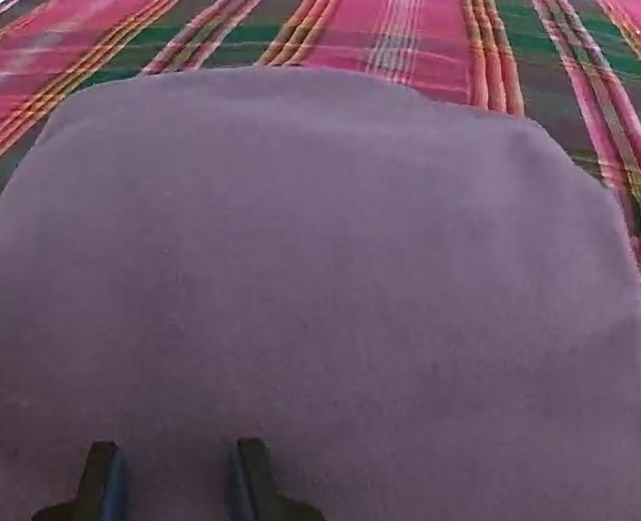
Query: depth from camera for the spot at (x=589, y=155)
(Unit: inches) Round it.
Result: 10 in.
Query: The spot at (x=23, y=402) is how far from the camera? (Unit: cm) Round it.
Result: 12 cm.
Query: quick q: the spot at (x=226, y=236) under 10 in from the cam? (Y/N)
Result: Y.
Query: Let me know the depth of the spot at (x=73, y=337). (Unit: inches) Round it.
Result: 5 in.
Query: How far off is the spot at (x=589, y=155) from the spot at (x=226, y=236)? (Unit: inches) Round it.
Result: 8 in.
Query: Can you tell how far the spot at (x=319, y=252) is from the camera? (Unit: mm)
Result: 151 mm.
